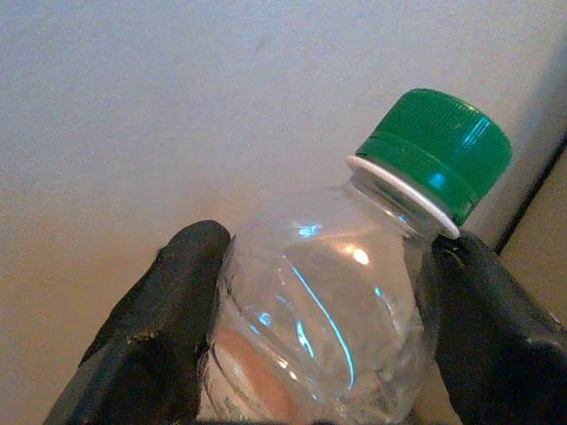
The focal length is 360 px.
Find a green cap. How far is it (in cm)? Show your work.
Position in the image: (434, 139)
Opposite edges: (389, 112), (493, 184)
Apparent size = sqrt((493 - 389)^2 + (184 - 112)^2) = 126 px
Physical size: about 2.6 cm
Depth = focal length * physical size / apparent size = 360 * 2.6 / 126 = 7.4 cm
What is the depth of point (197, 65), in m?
0.175
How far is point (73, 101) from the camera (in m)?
0.158
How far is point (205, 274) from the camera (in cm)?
7.8
